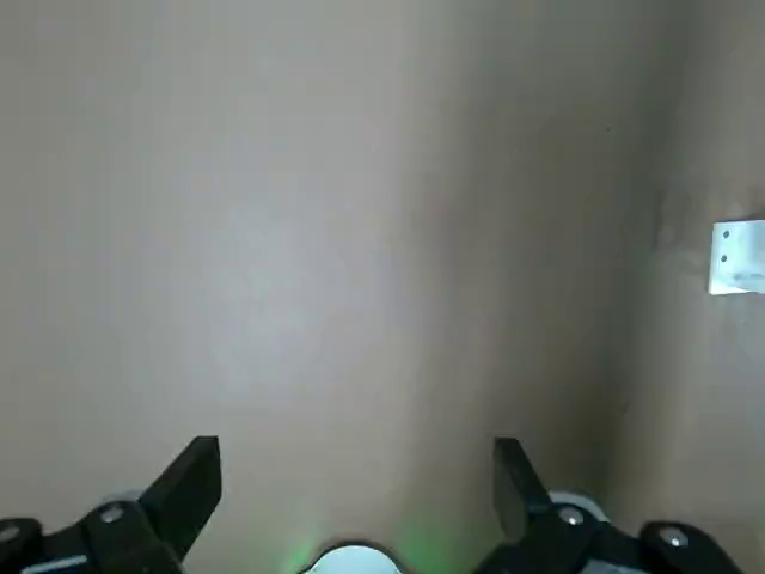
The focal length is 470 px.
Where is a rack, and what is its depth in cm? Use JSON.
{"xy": [739, 255], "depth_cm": 63.0}
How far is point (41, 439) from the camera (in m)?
0.642
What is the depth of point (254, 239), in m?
0.598
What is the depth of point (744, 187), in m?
0.616
